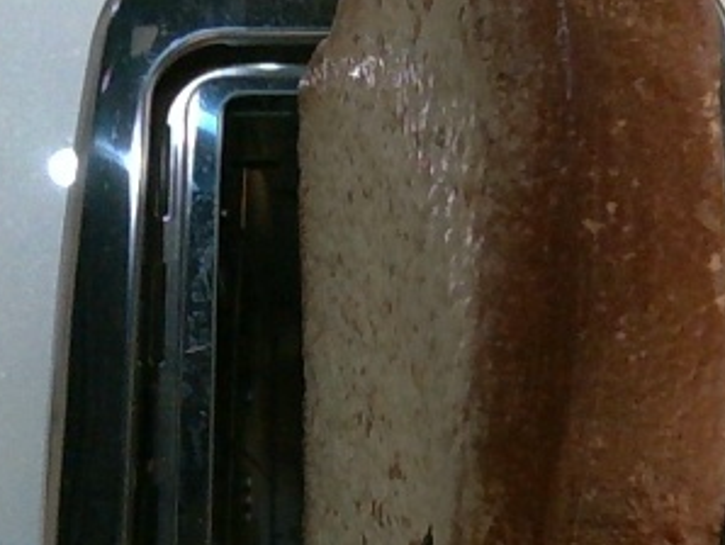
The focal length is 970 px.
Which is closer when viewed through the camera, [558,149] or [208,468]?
[558,149]

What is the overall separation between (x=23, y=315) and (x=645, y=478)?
36.9 centimetres

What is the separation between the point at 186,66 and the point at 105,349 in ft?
0.213

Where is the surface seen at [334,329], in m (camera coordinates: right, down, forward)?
(-0.004, 0.009, 0.159)

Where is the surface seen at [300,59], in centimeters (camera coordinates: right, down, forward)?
(-1.3, -4.7, 21.7)

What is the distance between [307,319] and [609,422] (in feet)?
0.409

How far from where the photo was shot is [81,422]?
18.9cm

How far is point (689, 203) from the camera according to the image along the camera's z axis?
0.065 metres

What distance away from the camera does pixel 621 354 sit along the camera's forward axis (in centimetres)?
6.3

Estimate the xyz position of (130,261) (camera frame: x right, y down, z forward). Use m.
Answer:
(-0.047, -0.002, 0.201)

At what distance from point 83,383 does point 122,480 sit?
21 millimetres

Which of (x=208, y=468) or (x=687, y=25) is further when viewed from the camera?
(x=208, y=468)

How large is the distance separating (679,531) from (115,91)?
0.179 m

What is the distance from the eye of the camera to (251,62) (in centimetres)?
21.7

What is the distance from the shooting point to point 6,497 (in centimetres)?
37.2

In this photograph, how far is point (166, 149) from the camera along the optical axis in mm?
210

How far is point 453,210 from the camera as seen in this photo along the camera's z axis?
75 millimetres

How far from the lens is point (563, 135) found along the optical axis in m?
0.065

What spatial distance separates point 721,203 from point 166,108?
0.164m

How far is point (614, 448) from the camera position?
0.063 metres
